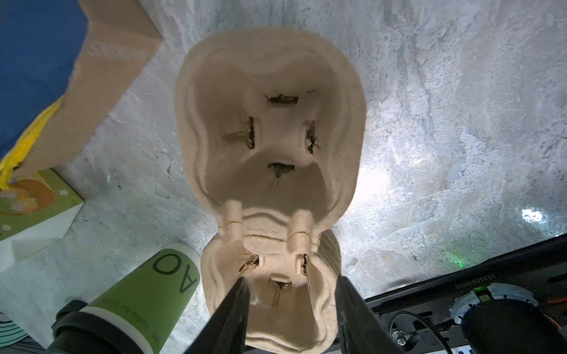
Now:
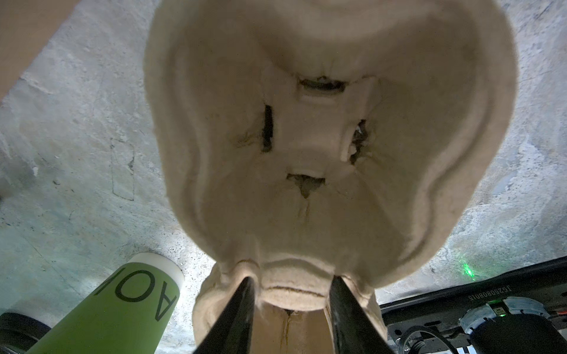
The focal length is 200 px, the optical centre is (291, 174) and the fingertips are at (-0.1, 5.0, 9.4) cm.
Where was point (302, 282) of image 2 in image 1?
[268, 230]
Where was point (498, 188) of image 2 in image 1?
[453, 174]
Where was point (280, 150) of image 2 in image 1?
[260, 146]
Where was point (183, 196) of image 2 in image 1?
[193, 169]
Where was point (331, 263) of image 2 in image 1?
[287, 215]
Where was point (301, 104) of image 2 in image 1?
[270, 113]
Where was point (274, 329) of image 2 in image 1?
[268, 298]
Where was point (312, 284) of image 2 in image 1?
[275, 231]
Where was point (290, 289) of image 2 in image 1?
[262, 236]
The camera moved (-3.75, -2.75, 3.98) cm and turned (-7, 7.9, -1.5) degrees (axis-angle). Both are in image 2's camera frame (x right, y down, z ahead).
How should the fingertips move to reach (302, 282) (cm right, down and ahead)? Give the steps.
Same point in image 1: (268, 230)
Lens distortion: small
With the camera's turn undone = (268, 230) rotated by (7, -7.9, 1.5) degrees = (239, 204)
Shift in y = 204 - 282 = -78 px
Pixels from centre = 204 - 174 = 30 px
Depth = (focal length * move down - pixels from centre * move ahead) / shift = (200 * (-2.75) - 30 * 3.98) / (-78) = (-550 - 119.4) / (-78) = -669.4 / (-78) = 8.6 cm
Right of the camera ~ 0.4 cm
Down from the camera ~ 4.4 cm
From the fingertips = (right, down, depth) - fingertips = (0.4, 4.4, 8.6) - (-0.1, 5.0, 9.4) = (0.5, -0.6, -0.8) cm
Between the fingers? yes
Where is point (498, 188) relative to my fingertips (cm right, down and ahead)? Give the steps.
Same point in image 1: (453, 174)
Lens distortion: small
With the camera's turn undone = (453, 174) rotated by (7, -7.9, 1.5) degrees = (413, 154)
Shift in x = 413 - 498 = -85 px
Pixels from centre = 413 - 291 = 122 px
Depth = (focal length * move right - pixels from centre * move ahead) / shift = (200 * (-3.75) - 122 * 3.98) / (-85) = (-750 - 485.56) / (-85) = -1235.56 / (-85) = 14.5 cm
Right of the camera = (x - centre x) * depth / focal length = (498 - 291) * 14.5 / 200 = 15.0 cm
Down from the camera = (y - centre y) * depth / focal length = (188 - 174) * 14.5 / 200 = 1.0 cm
From the fingertips = (right, down, depth) - fingertips = (15.0, 1.0, 14.5) - (-0.1, 5.0, 9.4) = (15.1, -4.0, 5.1) cm
Between the fingers? no
